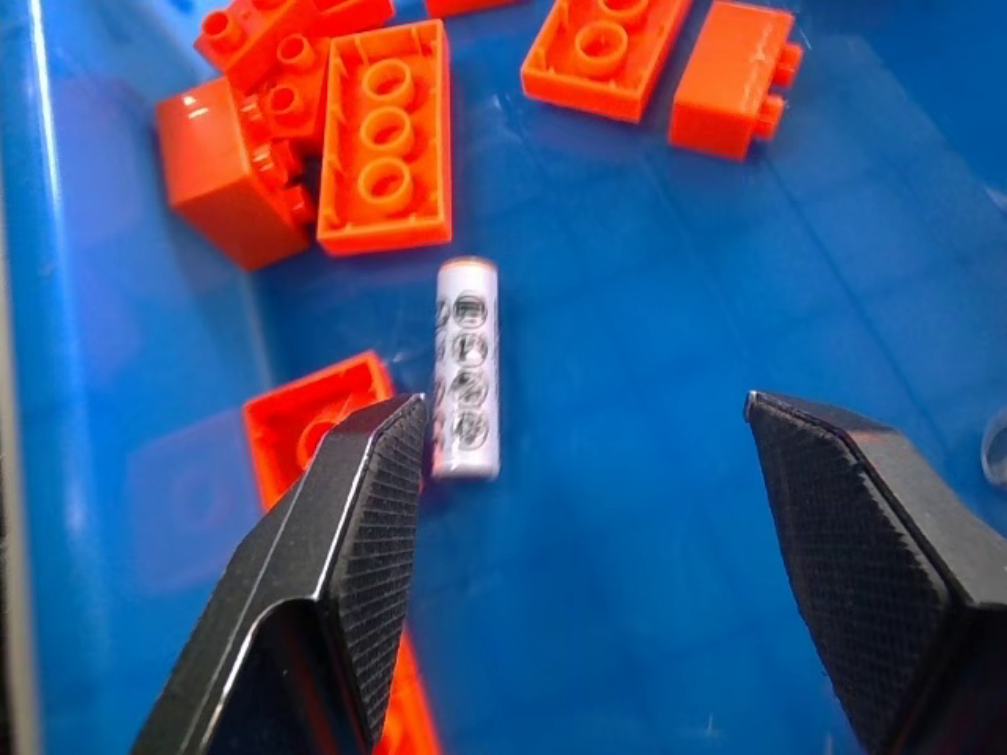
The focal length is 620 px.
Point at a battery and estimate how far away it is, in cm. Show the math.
Pixel: (466, 346)
Opposite edges: (466, 257), (466, 477)
Apparent size = 477 - 257 = 220 px
Physical size ≈ 4.7 cm
Depth = focal length · physical size / apparent size = 620 · 4.7 / 220 = 13.2 cm
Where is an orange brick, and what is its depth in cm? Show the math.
Pixel: (595, 58)
Opposite edges: (540, 32), (662, 61)
Apparent size = √((662 - 540)² + (61 - 32)²) = 125 px
Physical size ≈ 3.0 cm
Depth = focal length · physical size / apparent size = 620 · 3.0 / 125 = 14.9 cm
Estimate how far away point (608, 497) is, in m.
0.127
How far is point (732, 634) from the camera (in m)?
0.115
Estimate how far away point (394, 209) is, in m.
0.144
